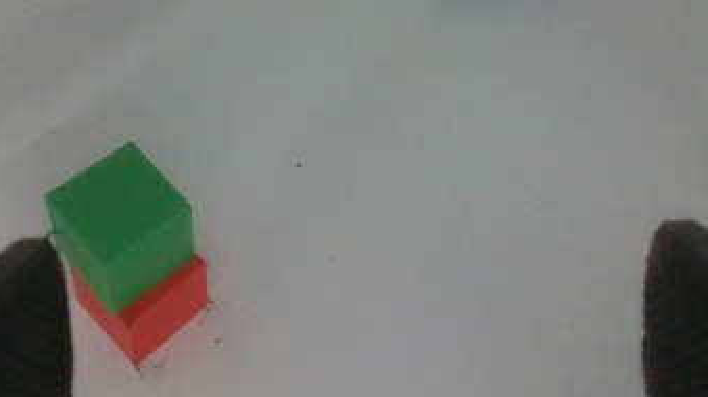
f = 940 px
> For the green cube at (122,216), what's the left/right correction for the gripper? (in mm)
left: 97 millimetres
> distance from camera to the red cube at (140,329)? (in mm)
475 millimetres
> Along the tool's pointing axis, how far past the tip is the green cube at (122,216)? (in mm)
282 millimetres
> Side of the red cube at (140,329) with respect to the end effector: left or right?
left
